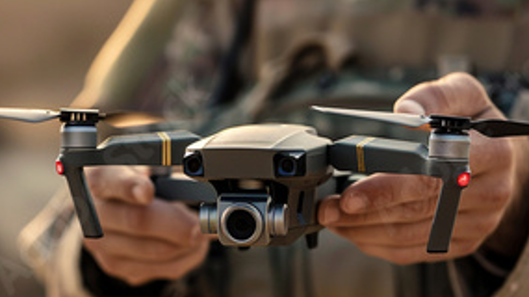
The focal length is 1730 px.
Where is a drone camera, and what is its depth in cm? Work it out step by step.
Position in the image: (244, 219)
Endpoints: (201, 218), (286, 221)
Size in pixels = sqrt((286 - 201)**2 + (221 - 218)**2) = 85 px
Actual size ~ 5.0 cm
Distance from the camera = focal length * actual size / size in pixels = 1730 * 5.0 / 85 = 101.8 cm
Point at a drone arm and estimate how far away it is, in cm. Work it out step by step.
Position in the image: (116, 156)
Endpoints: (71, 192), (190, 132)
Size in pixels = sqrt((190 - 71)**2 + (192 - 132)**2) = 133 px
Actual size ~ 8.2 cm
Distance from the camera = focal length * actual size / size in pixels = 1730 * 8.2 / 133 = 106.7 cm
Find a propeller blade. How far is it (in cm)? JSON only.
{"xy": [6, 112], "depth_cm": 110.9}
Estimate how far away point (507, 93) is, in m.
1.328
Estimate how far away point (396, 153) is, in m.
1.013
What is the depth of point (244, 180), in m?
1.028
